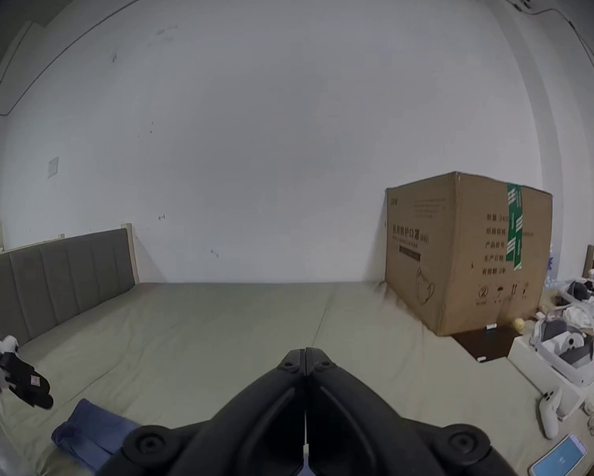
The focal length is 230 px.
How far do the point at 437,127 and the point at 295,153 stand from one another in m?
0.846

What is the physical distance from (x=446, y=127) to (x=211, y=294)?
1.582m

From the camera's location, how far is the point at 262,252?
1182 millimetres

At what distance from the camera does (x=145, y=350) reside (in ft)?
1.666

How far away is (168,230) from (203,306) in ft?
1.945

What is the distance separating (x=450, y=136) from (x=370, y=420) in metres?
1.484

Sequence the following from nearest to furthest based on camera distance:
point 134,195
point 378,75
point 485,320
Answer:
point 485,320 → point 378,75 → point 134,195

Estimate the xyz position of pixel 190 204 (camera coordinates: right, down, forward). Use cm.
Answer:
(-59.2, -19.7, 116.8)

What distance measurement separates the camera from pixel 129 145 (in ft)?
3.721

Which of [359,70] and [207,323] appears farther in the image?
[359,70]

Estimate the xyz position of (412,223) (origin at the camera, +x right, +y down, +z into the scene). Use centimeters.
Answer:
(45.7, -6.5, 81.8)

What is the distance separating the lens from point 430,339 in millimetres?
550

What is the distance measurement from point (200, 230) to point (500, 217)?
133.9 cm

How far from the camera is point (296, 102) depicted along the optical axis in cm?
108.8

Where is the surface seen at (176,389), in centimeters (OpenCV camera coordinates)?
(-27.4, 32.8, 37.8)

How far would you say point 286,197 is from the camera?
1.149 m

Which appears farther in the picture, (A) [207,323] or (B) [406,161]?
(B) [406,161]

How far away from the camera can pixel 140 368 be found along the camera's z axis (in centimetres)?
42.8

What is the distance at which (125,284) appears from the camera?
3.543 ft

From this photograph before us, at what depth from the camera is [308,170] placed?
44.43 inches

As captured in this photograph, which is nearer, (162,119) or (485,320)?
(485,320)

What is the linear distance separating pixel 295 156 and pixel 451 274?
2.956 ft

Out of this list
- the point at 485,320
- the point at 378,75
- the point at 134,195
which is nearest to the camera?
the point at 485,320
